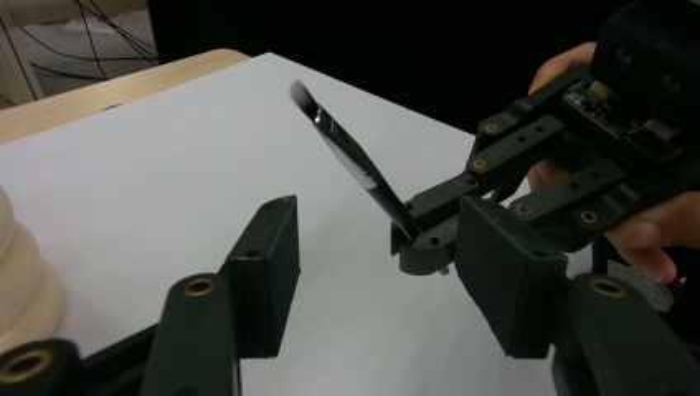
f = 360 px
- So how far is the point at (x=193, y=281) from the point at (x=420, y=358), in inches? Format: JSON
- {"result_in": 8.1}
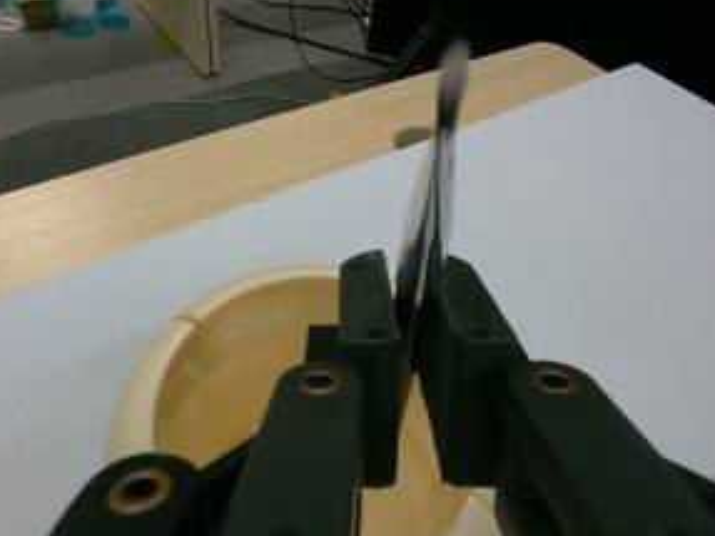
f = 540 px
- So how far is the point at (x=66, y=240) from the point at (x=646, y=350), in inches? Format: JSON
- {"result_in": 12.7}
